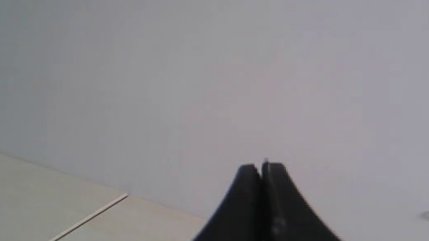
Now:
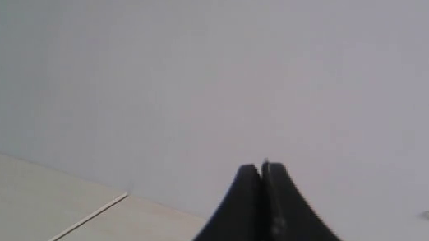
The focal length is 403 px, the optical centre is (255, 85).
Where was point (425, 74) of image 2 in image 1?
[425, 75]
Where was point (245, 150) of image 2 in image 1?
[245, 151]
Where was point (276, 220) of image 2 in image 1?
on the gripper
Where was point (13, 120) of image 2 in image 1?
[13, 120]
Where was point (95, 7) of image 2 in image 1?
[95, 8]
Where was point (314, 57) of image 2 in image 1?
[314, 58]
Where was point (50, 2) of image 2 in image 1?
[50, 3]
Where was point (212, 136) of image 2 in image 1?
[212, 136]
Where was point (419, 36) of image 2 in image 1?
[419, 37]
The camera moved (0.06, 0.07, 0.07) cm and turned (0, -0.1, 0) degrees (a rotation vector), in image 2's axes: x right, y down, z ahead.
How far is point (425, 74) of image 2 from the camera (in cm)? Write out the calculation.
Same point in image 1: (425, 75)
Lens distortion: small
Without the rotation = (425, 75) rotated by (0, 0.1, 0) degrees = (426, 75)
Shift in x = 426 - 425 = 1 px, too small to triangulate
Depth ≈ 60.0 cm
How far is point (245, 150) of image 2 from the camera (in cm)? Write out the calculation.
Same point in image 1: (245, 151)
Lens distortion: small
Without the rotation = (245, 151) rotated by (0, 0.1, 0) degrees = (246, 151)
Shift in x = 246 - 245 = 1 px, too small to triangulate
Depth ≈ 69.0 cm
